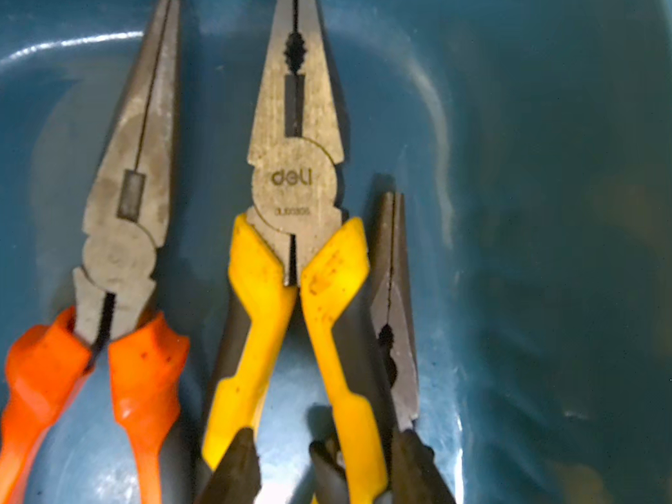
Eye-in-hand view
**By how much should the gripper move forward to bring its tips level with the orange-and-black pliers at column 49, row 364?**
roughly 1.3 cm

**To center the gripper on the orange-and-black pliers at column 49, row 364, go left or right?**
left

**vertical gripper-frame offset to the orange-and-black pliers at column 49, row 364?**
up: 1.2 cm

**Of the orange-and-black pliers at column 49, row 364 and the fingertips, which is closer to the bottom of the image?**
the fingertips

